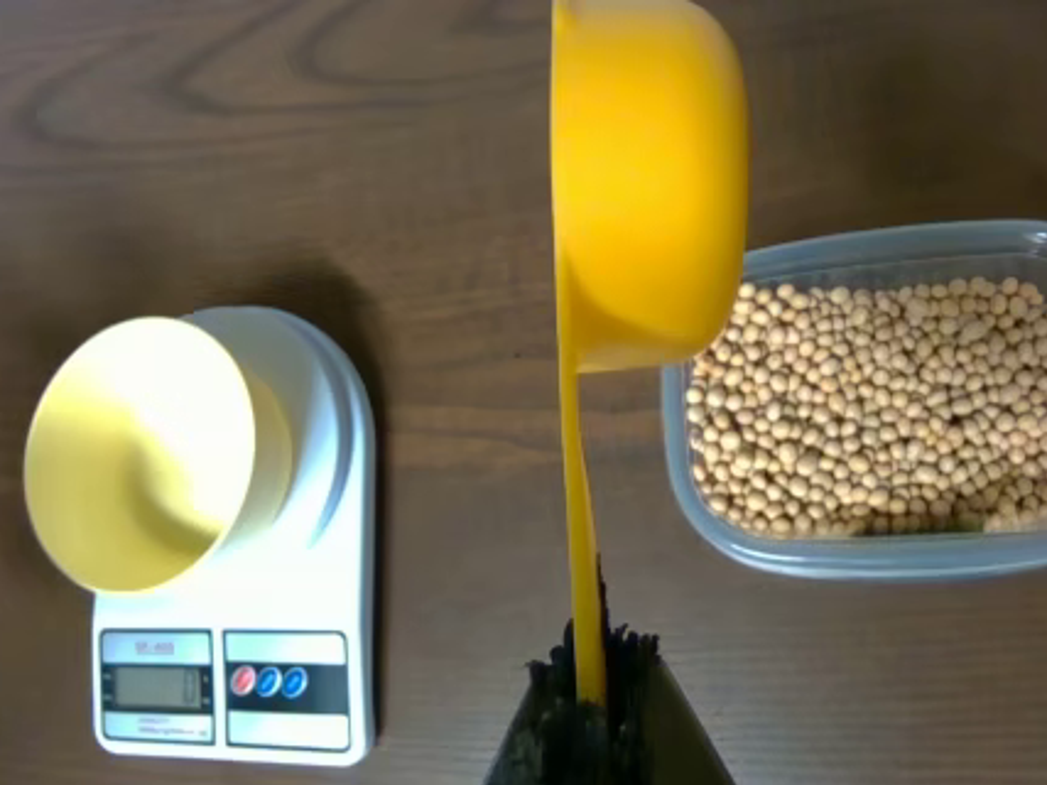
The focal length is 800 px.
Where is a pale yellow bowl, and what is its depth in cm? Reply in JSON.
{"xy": [158, 445], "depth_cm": 38.0}
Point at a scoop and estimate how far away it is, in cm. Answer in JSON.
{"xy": [648, 138], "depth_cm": 11.1}
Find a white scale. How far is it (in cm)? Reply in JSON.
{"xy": [234, 653], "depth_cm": 38.0}
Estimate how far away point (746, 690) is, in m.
0.338
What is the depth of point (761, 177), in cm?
37.2
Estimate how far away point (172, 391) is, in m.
0.373
